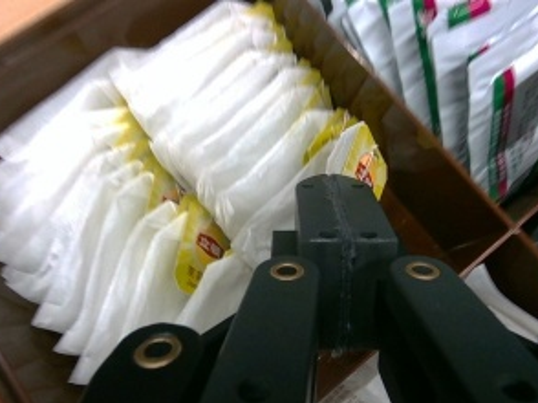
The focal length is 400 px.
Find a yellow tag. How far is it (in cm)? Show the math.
Location: (204, 248)
Edge pixels: (179, 243), (227, 248)
Span in the image = √((227 − 179)² + (248 − 243)²) = 48 px
True span ≈ 1.5 cm
Depth = focal length × true span ÷ span in the image = 400 × 1.5 ÷ 48 = 12.5 cm
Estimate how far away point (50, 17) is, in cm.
11.2
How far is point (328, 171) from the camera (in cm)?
12.9
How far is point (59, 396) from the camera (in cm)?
10.4
